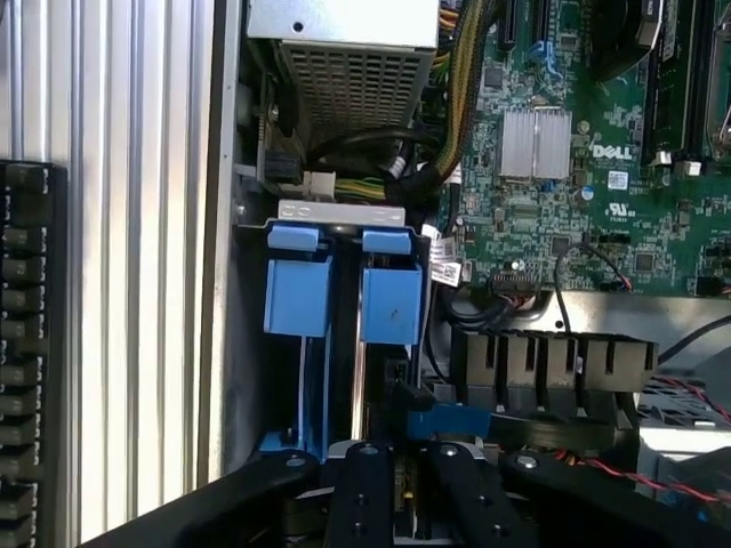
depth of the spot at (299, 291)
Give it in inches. Roughly 6.2 inches.
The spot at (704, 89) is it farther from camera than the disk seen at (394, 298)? Yep.
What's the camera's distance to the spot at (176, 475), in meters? Roughly 0.329 meters.
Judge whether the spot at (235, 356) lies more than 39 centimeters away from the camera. Nope.
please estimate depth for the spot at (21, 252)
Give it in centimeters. Roughly 28.3 centimeters.
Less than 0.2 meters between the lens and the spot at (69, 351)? Nope.
